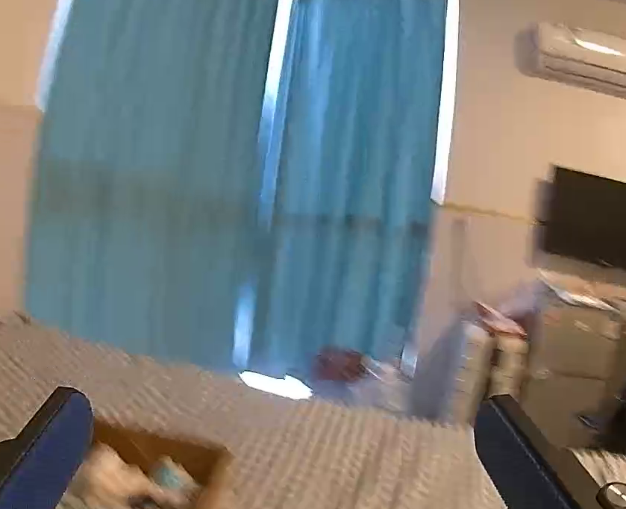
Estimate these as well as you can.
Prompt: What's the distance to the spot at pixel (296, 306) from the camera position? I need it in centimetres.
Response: The depth of the spot at pixel (296, 306) is 254cm.

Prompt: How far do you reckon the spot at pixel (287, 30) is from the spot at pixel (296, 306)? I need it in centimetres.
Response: In the real scene, the spot at pixel (287, 30) and the spot at pixel (296, 306) are separated by 158cm, point to point.

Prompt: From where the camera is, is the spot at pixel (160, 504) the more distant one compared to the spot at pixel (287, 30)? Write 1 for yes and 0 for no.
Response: 0

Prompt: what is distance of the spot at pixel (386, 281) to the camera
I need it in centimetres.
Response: Seen from the camera, the spot at pixel (386, 281) lies at a depth of 245cm.

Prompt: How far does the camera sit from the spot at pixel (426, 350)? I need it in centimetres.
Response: The distance from the camera to the spot at pixel (426, 350) is 231cm.

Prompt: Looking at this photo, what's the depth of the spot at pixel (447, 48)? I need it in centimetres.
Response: The camera is separated from the spot at pixel (447, 48) by 227cm.

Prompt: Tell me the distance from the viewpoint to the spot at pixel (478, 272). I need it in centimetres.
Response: Relative to the camera, the spot at pixel (478, 272) sits at a depth of 223cm.

